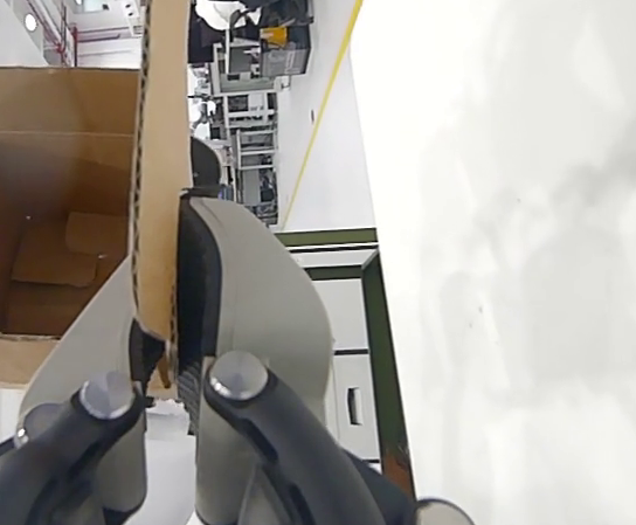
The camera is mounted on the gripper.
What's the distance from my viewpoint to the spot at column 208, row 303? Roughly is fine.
roughly 10 cm

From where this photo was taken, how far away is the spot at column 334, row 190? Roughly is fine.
roughly 372 cm

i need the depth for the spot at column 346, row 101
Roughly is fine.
roughly 332 cm

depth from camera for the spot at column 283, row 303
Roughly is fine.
roughly 10 cm

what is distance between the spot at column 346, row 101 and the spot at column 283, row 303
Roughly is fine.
roughly 335 cm

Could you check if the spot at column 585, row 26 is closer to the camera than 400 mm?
yep

